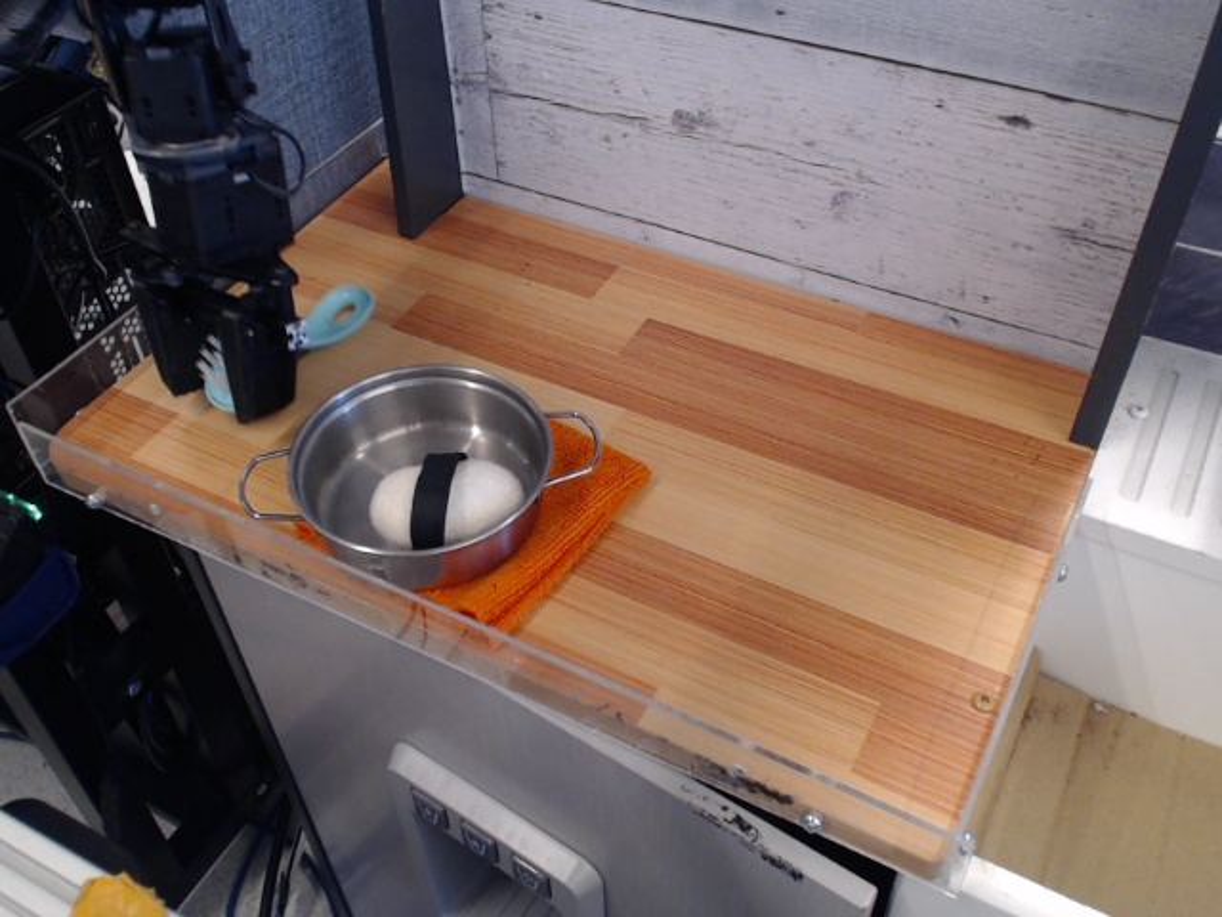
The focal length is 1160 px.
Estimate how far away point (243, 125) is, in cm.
46.5
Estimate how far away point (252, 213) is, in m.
0.459
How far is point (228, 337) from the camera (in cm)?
45.0
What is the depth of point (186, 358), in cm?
49.8
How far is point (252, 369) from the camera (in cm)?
45.5
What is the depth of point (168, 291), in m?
0.482
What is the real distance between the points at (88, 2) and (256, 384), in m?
0.149
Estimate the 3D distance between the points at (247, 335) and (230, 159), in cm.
6.7
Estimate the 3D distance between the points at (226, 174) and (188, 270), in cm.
4.0
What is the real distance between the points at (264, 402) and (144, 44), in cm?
14.1
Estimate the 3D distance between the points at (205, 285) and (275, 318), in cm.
5.5
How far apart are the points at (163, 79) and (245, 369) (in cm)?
10.9
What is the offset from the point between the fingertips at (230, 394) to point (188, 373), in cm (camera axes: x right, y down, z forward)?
-2.0, -0.9, 0.7
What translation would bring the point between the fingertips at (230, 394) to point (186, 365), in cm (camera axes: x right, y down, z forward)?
-2.1, -1.3, 0.5
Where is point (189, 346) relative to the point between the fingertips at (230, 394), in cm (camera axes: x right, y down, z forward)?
-1.8, -2.1, 0.4
